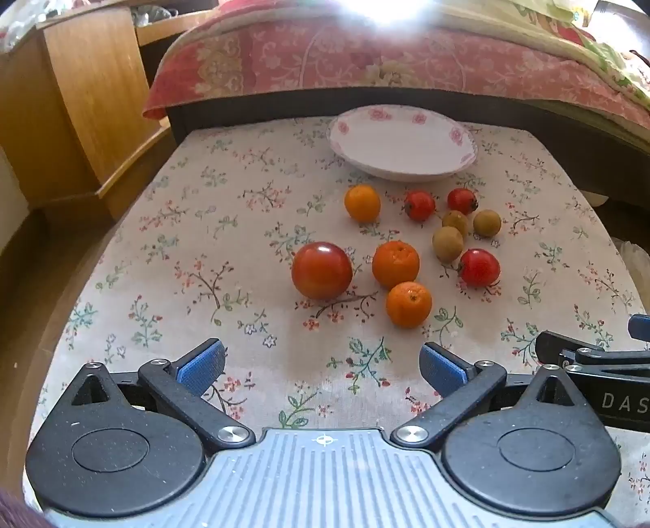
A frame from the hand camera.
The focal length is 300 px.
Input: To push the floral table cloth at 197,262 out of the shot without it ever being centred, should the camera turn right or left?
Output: right
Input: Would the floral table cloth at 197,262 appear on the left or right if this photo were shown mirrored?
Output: right
